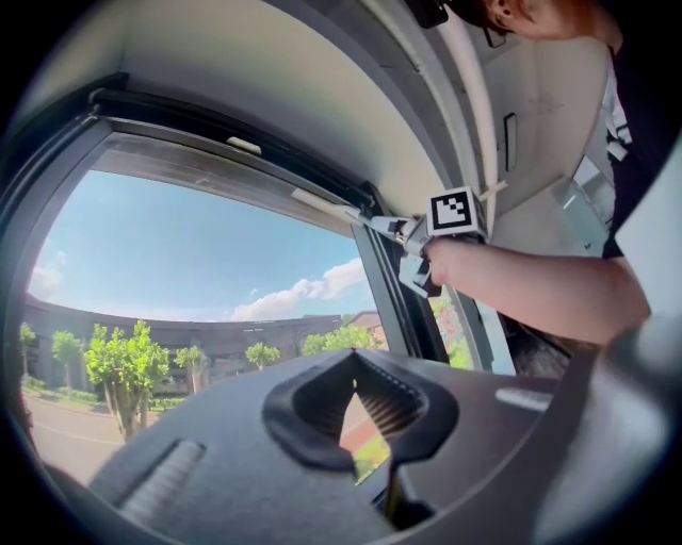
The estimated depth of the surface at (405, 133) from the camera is 42.8 centimeters.
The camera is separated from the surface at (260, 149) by 27.4 centimeters.
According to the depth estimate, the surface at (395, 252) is 47.0 centimeters from the camera.
